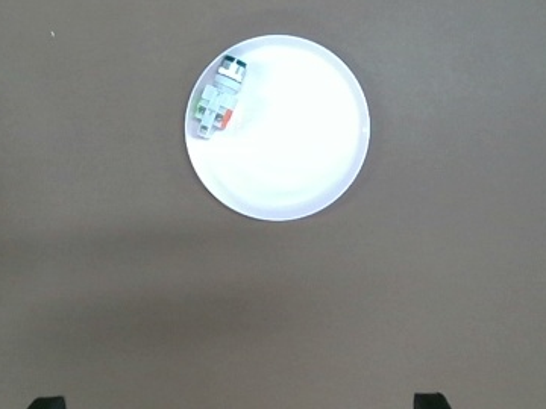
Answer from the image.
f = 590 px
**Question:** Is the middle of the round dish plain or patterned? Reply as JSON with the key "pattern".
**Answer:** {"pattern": "plain"}

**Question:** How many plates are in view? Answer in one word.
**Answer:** One

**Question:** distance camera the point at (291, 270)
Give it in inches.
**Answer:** Approx. 24.2 inches

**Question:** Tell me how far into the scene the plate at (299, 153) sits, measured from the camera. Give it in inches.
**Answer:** Approx. 23.5 inches

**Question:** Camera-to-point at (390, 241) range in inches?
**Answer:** Approx. 23.9 inches

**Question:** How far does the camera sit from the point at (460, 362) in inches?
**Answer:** Approx. 24.3 inches

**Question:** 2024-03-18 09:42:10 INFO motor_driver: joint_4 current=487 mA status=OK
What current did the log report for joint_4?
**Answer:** The log reported a current of 487 mA for joint_4.

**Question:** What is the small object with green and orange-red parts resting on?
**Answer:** A white plate

